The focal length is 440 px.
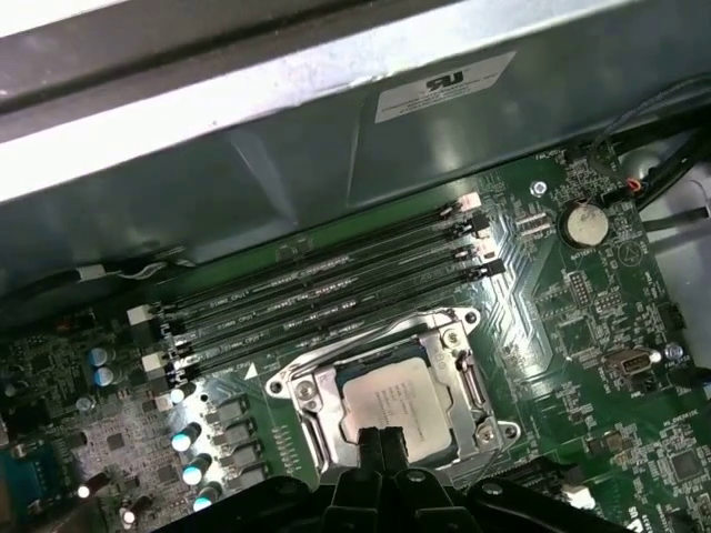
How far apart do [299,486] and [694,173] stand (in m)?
0.256

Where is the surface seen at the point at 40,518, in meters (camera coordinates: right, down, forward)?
(-0.131, 0.102, 0.181)

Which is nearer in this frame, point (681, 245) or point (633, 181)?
point (633, 181)

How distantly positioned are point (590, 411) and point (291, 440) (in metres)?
0.141

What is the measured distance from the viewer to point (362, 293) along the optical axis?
20.3 cm

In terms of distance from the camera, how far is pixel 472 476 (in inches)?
7.90

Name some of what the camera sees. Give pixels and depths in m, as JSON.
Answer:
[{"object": "cpu", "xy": [392, 396], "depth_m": 0.195}, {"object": "case wall", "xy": [334, 144], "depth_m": 0.113}]

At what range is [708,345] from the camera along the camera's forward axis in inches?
8.87

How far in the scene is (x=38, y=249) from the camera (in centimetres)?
11.8

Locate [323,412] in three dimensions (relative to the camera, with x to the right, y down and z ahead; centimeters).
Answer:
(-1.3, 6.2, 19.5)

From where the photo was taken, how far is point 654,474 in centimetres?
20.7

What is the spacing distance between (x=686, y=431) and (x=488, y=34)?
0.767 feet

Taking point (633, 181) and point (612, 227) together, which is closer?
point (633, 181)

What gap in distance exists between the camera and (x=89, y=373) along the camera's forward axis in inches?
7.76

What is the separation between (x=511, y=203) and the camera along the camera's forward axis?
211mm

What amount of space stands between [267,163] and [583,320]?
0.564 feet

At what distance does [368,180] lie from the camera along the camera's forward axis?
16.1 centimetres

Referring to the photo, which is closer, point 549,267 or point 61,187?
point 61,187
